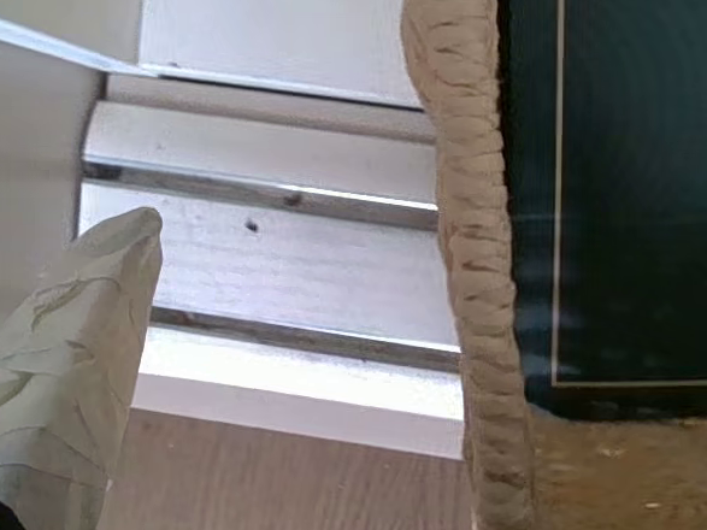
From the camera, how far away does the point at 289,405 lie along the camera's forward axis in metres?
0.223

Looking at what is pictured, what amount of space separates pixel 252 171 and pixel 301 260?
0.088ft

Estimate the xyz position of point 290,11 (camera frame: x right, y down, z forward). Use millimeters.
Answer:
(-16, -64, 201)

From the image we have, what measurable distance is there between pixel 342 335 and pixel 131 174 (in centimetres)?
7.1

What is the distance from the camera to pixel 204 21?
20.0 centimetres

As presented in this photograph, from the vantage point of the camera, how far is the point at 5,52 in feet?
0.548

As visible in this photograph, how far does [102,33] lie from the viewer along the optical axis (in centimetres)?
18.3

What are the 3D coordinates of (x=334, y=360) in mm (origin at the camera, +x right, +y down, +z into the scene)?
(-5, 26, 215)

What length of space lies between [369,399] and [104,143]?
0.099 m

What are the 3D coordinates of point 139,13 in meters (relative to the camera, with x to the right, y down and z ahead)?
(-0.054, -0.063, 0.198)

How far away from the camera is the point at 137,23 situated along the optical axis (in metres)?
0.198

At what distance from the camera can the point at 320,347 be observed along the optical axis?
21.4 cm

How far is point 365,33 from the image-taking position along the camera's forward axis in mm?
202

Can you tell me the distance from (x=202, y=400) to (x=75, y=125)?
3.26 inches

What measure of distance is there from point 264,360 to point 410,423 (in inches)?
1.75

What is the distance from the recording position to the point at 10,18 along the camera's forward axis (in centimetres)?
15.1

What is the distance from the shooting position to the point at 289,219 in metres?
0.208
